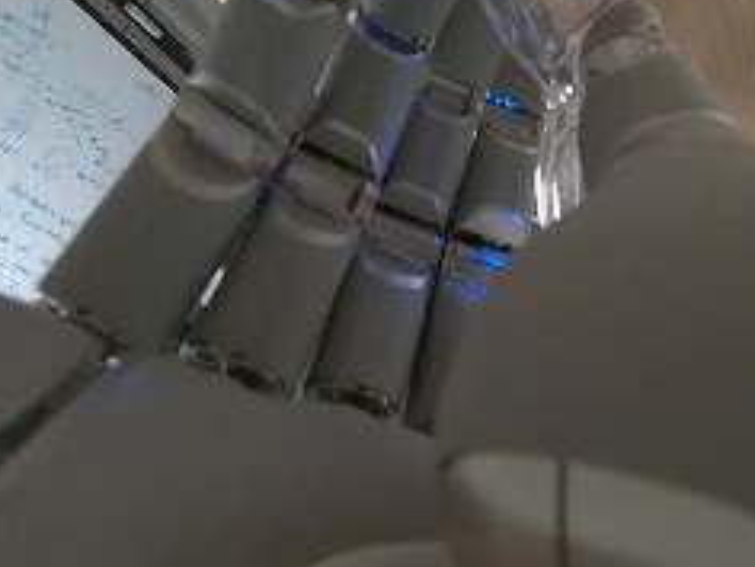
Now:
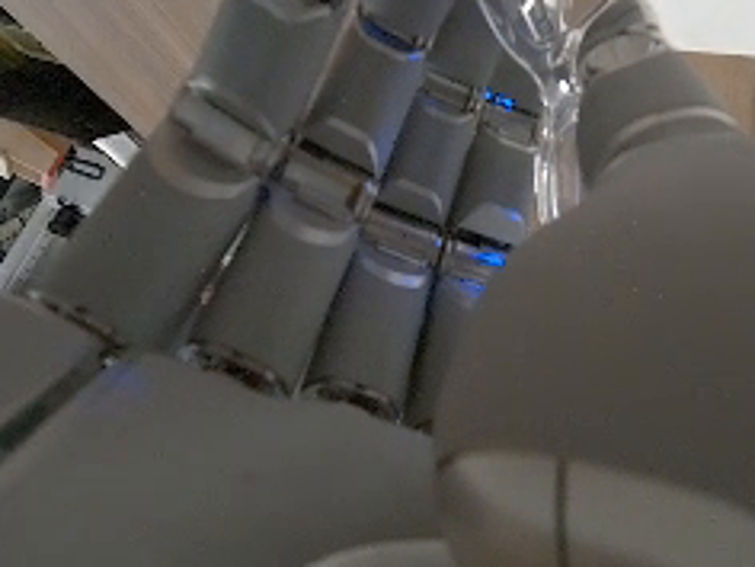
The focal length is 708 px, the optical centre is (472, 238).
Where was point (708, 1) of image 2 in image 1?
out of view
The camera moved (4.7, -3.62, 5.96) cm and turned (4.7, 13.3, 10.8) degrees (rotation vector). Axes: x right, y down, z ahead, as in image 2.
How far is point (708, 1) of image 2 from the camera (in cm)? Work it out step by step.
In image 1: out of view, so can't triangulate
Depth by eye ≈ 24.9 cm
